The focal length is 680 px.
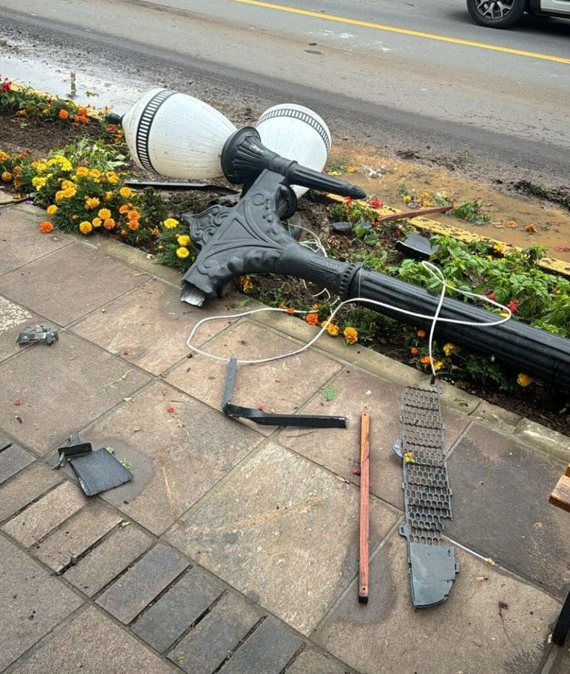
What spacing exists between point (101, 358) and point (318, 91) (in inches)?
226

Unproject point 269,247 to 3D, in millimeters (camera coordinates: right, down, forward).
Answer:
(-95, -546, 4179)

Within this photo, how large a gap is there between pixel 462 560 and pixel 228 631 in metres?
0.98

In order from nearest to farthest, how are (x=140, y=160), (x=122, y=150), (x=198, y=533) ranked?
(x=198, y=533)
(x=140, y=160)
(x=122, y=150)

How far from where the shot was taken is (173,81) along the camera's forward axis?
853cm

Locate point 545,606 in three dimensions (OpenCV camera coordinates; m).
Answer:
(0.99, 1.02, 2.60)

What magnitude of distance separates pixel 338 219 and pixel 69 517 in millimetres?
3280

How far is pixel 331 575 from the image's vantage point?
2.68 metres

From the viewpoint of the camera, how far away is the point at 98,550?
2.72 meters

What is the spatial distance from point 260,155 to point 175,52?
5943 millimetres

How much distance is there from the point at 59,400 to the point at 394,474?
169cm

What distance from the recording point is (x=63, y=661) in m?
2.35

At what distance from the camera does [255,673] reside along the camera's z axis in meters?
2.35

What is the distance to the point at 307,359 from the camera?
3.83 m

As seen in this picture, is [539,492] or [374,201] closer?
[539,492]

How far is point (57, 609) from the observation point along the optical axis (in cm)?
250

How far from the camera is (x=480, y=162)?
265 inches

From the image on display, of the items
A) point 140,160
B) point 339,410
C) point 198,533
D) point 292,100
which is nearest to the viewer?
point 198,533

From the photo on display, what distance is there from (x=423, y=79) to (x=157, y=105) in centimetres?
536

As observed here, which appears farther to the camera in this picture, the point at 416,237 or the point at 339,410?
the point at 416,237

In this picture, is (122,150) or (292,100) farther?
(292,100)

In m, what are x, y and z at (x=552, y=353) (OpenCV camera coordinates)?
(1.36, 0.08, 3.46)

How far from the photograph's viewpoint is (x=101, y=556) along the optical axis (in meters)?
2.70
